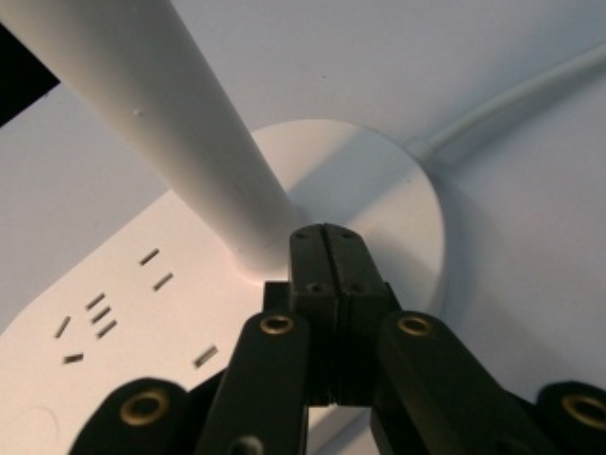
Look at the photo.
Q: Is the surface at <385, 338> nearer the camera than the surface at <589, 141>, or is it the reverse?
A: the surface at <385, 338>
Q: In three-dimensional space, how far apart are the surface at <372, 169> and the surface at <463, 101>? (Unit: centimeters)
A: about 7.0cm
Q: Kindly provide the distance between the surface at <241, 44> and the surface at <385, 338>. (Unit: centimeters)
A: about 22.5cm
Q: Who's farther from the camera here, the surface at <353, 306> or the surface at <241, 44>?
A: the surface at <241, 44>
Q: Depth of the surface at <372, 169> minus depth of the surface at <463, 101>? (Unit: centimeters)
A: about -4.2cm
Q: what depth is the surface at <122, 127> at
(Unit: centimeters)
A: about 7.1cm
